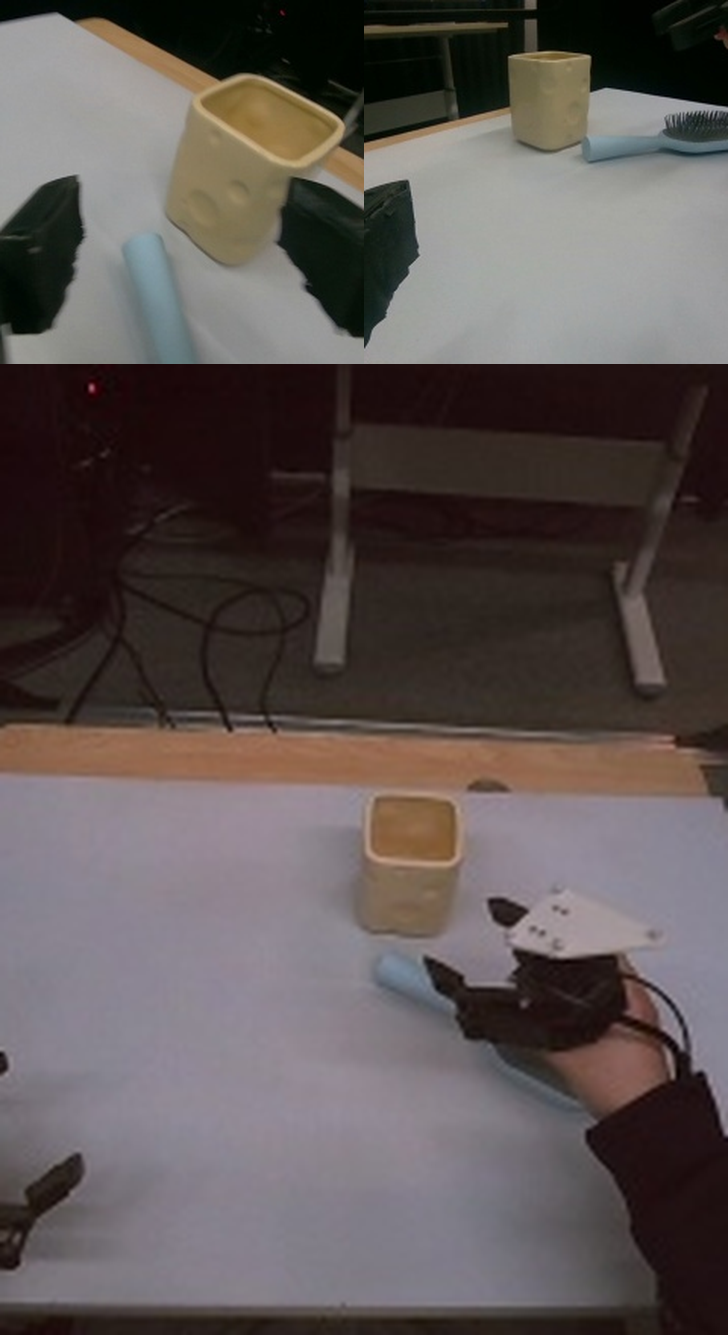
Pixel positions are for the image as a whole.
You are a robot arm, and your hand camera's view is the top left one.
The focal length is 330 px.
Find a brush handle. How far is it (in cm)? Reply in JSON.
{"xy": [156, 293], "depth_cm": 21.1}
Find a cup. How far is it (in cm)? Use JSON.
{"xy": [247, 170], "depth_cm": 18.8}
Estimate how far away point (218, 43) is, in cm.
173.3
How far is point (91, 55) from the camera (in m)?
0.464
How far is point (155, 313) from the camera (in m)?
0.206
